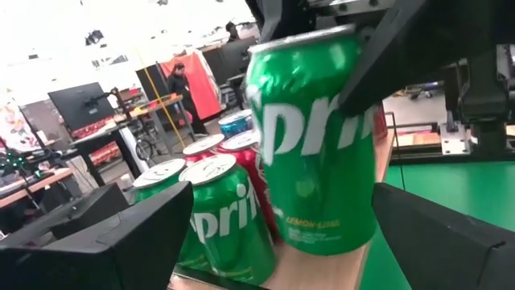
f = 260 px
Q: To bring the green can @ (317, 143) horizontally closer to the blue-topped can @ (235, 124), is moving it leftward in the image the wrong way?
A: no
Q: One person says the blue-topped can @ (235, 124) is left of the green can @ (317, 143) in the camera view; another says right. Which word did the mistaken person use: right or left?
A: right
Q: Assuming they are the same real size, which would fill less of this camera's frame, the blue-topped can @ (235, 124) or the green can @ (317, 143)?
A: the blue-topped can
